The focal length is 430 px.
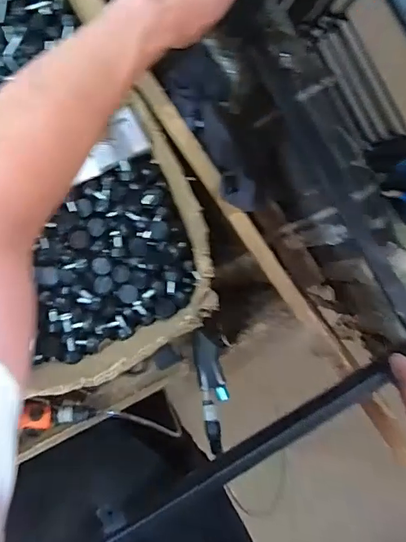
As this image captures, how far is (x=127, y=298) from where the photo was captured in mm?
655

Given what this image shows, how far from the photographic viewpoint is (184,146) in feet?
1.776

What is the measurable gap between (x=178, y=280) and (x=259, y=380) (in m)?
0.506

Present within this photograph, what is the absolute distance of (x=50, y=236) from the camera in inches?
23.61

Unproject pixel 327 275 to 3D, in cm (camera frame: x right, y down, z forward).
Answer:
(15.9, -0.3, 64.2)

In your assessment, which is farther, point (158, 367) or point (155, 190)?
point (158, 367)

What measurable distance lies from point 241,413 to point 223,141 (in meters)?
0.699

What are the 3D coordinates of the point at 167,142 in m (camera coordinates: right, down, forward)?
(-0.049, -0.173, 0.557)

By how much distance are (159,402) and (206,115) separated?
0.762 metres

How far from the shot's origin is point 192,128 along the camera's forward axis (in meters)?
0.542

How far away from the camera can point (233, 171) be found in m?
0.548

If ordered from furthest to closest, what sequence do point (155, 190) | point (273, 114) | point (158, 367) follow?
point (158, 367) → point (155, 190) → point (273, 114)

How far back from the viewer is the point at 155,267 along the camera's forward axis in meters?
0.638

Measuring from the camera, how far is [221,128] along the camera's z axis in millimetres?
534

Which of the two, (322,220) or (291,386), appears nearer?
(322,220)

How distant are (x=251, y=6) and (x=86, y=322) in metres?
0.467

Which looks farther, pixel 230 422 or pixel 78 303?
pixel 230 422

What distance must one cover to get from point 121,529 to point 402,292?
402 millimetres

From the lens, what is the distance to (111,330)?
0.644 m

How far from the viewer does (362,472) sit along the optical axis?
180.6cm

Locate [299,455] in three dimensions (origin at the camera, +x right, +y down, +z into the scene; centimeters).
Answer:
(33.1, 67.1, 194.8)

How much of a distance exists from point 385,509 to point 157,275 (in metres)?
1.483

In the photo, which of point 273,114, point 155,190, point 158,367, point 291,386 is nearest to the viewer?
point 273,114
